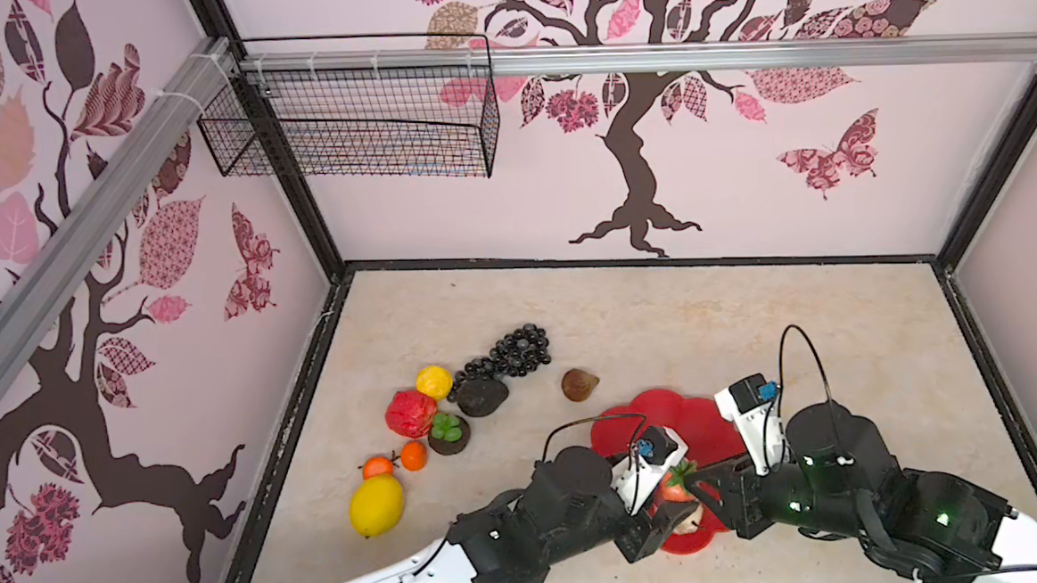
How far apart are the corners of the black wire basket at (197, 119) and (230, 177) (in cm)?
7.9
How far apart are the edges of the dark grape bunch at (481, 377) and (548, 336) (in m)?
0.128
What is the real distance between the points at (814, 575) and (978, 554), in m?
0.425
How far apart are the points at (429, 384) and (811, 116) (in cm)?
75.4
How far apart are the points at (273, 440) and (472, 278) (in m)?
0.434
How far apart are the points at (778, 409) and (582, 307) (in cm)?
60.5
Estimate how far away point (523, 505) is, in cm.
60.4
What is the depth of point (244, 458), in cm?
98.1
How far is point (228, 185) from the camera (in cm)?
87.0
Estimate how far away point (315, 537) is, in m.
0.903
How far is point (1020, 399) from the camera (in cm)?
108.8
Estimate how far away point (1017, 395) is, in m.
1.096
